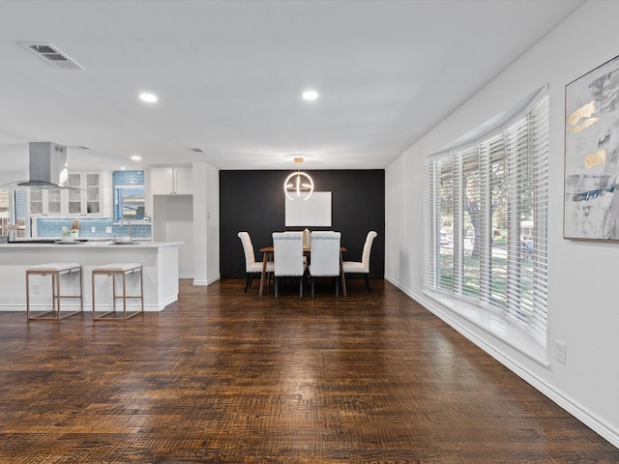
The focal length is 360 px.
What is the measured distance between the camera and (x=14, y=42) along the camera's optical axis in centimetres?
235

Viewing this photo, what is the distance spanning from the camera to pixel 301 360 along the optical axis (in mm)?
2961

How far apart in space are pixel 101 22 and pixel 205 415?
2.38 meters

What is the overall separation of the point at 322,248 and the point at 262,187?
9.08 ft

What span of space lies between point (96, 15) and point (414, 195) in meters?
4.39

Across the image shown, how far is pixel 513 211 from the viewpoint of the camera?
3.13 m

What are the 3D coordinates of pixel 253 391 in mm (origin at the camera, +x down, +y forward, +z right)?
(1054, 2395, -368)

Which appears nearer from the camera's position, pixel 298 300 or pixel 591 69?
pixel 591 69

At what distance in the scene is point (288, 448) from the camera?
1784mm

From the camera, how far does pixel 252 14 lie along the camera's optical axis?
2.06m

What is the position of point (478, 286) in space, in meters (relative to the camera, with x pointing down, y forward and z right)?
(0.58, 3.87, 1.80)

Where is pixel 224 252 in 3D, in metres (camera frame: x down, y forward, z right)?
(0.44, 7.73, -1.81)

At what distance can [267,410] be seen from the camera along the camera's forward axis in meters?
2.14

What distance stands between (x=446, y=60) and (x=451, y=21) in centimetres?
52

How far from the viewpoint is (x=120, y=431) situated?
6.32 feet

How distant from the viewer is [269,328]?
3.90 metres

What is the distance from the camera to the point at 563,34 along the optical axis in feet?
7.06

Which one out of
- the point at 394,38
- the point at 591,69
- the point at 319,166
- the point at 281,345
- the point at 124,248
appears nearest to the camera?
the point at 591,69

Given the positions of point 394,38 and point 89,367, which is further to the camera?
point 89,367

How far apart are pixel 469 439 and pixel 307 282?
18.1 feet

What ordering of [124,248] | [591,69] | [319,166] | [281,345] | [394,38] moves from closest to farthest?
1. [591,69]
2. [394,38]
3. [281,345]
4. [124,248]
5. [319,166]

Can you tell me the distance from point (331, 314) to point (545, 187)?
2.77 m

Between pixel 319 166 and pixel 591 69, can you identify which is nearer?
pixel 591 69
